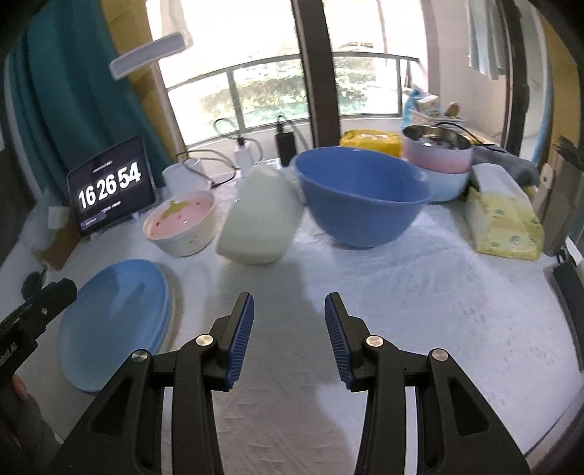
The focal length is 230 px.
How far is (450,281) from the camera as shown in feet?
0.649

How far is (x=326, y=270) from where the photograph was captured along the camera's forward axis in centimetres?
24.9

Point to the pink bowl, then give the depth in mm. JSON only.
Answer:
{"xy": [181, 221], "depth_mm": 342}

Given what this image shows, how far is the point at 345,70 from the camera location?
59.98 inches

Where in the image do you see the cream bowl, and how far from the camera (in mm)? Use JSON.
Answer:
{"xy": [257, 223], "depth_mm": 206}

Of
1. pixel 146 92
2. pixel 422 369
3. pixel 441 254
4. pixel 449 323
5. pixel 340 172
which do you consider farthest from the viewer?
pixel 146 92

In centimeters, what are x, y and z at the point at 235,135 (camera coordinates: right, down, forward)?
(-48.0, -92.1, 180.6)

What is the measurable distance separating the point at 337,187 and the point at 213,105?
1.851m

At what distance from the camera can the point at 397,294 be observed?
0.675ft

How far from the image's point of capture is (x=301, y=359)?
17.6cm

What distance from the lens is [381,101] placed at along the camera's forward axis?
1738 millimetres

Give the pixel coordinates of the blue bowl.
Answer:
(360, 195)

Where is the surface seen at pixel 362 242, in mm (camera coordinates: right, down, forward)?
(77, 3, 229)

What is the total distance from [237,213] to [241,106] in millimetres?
1883

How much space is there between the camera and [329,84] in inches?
17.71

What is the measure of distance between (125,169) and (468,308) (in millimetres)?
644

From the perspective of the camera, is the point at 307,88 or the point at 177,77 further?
the point at 177,77

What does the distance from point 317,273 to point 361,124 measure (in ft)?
6.336

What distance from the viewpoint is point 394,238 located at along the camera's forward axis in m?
0.221

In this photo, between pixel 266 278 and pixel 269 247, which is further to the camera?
pixel 266 278
